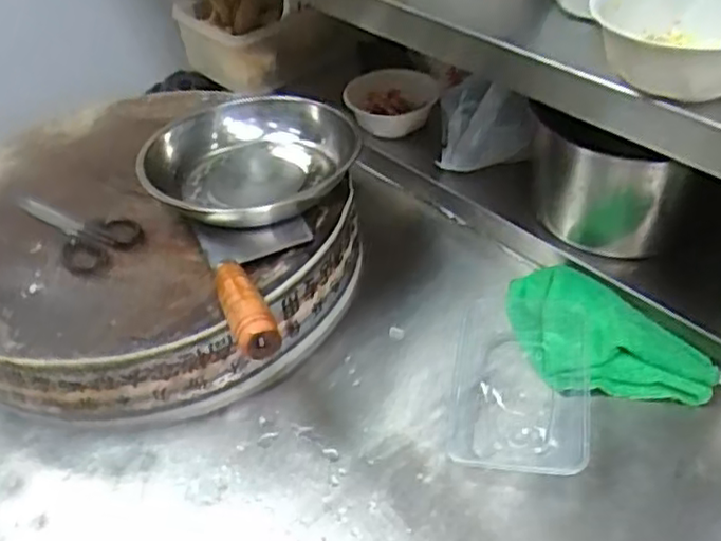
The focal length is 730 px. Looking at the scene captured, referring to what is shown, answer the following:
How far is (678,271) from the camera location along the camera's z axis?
2.155 feet

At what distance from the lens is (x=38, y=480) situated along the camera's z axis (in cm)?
60.3

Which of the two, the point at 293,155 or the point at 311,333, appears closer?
the point at 311,333

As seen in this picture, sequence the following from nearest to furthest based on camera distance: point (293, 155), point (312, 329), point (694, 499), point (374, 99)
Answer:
point (694, 499) → point (312, 329) → point (293, 155) → point (374, 99)

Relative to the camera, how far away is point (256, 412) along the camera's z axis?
2.090ft

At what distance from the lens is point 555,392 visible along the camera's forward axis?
24.36 inches

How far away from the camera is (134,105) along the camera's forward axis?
89.2cm

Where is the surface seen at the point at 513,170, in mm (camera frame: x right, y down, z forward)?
(169, -111, 806)

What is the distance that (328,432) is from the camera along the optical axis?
60.7 cm

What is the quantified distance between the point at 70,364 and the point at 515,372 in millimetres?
371

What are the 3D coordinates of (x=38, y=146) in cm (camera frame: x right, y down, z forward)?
(-38.0, -14.7, 86.0)

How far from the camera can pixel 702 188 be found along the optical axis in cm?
59.7

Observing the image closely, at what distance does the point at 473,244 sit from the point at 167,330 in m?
0.34

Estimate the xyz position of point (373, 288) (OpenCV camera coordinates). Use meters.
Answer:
(0.014, 0.019, 0.751)

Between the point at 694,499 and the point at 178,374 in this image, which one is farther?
the point at 178,374

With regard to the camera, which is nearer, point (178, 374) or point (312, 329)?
point (178, 374)

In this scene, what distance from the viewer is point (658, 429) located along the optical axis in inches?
23.16

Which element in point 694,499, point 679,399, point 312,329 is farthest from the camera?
point 312,329

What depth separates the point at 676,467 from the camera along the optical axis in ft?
1.84

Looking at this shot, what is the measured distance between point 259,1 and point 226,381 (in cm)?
52.0

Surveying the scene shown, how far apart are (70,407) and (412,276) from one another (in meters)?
0.35

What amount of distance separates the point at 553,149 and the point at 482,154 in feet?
0.40

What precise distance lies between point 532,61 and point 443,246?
321 millimetres
